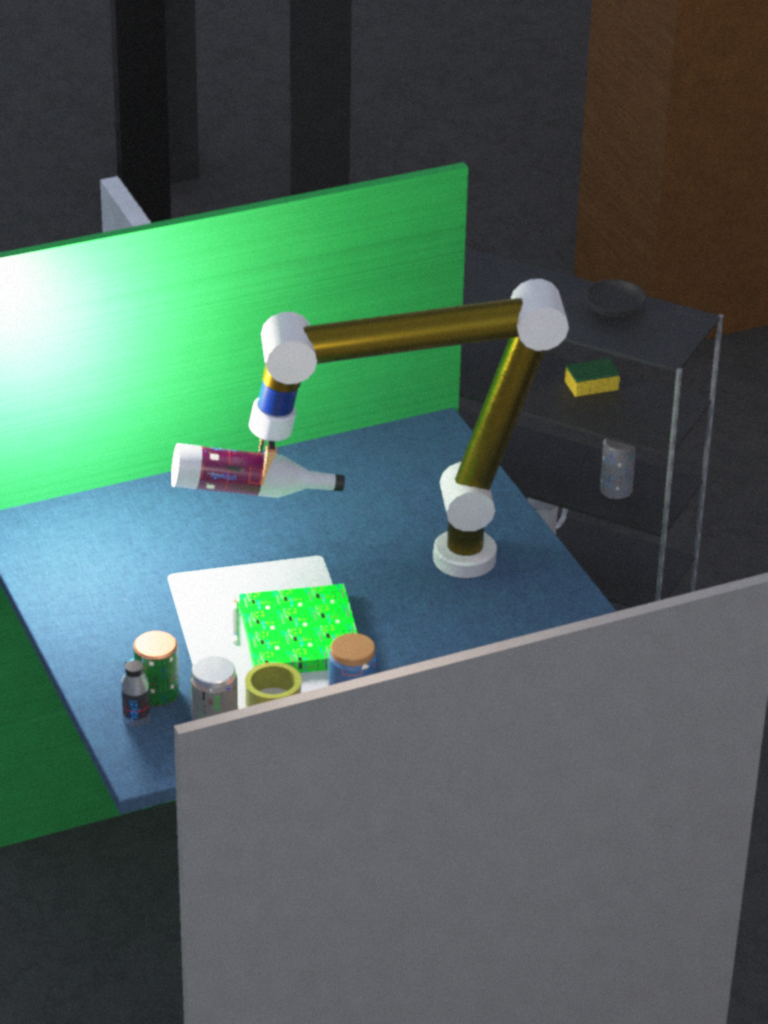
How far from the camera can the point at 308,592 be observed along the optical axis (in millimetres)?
4975

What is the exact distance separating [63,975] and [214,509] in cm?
95.8

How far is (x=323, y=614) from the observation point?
492.5 centimetres

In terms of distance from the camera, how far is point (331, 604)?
4.948 metres

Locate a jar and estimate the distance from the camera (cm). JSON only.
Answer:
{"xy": [213, 687], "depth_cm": 460.7}

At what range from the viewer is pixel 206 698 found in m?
4.618

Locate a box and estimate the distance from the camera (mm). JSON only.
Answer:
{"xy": [295, 625], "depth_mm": 4898}

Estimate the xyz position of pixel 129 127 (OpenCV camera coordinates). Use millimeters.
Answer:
(-679, -1025, 7482)

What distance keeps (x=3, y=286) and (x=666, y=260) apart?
2.554 m

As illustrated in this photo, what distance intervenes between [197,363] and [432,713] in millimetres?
1195

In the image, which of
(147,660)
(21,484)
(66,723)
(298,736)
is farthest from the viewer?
(66,723)

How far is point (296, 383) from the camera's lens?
4.773 meters

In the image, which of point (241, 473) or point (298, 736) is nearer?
point (298, 736)

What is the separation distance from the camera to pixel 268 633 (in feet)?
16.005

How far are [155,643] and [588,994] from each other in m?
0.948

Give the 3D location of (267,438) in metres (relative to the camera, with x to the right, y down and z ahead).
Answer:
(-0.202, -0.127, 4.854)

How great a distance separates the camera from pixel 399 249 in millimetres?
5247

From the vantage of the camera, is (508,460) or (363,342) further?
(508,460)

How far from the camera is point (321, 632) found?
4.883 meters
